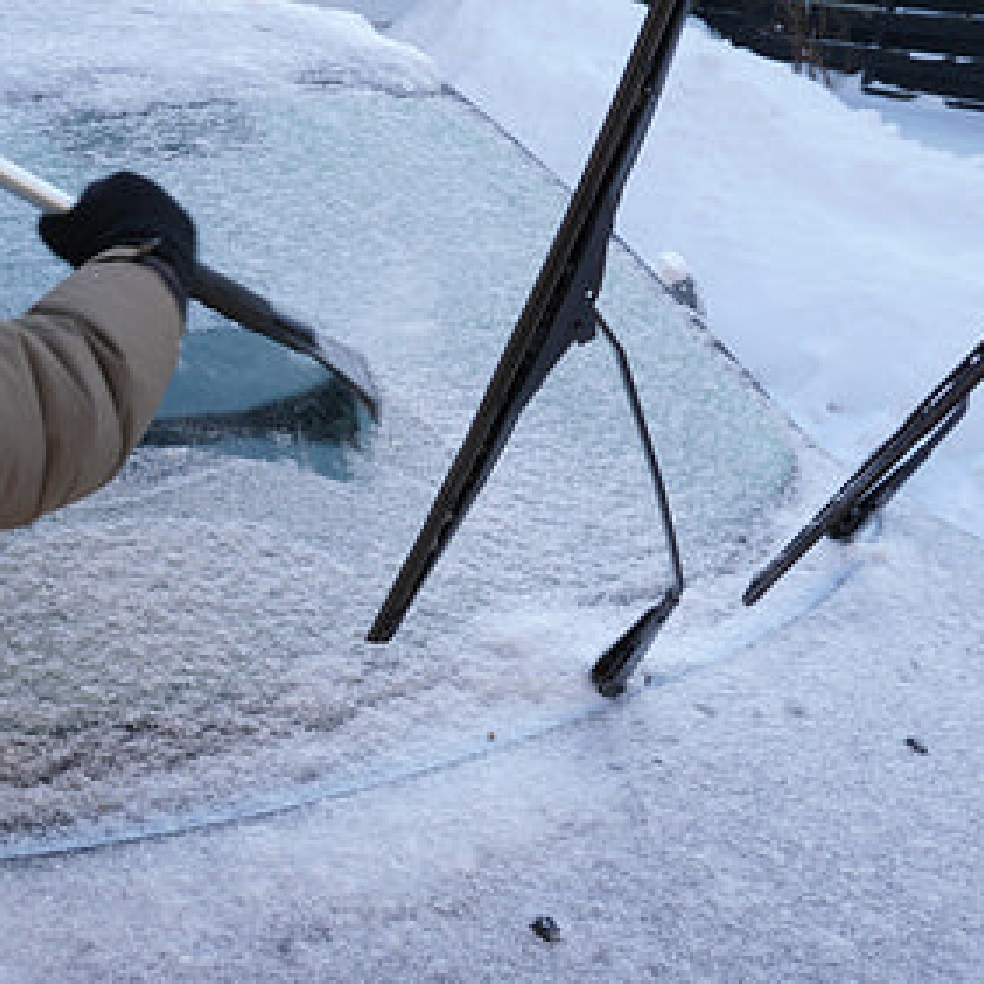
Find the depth of the black glove located at (127, 225). (in metres) 1.56
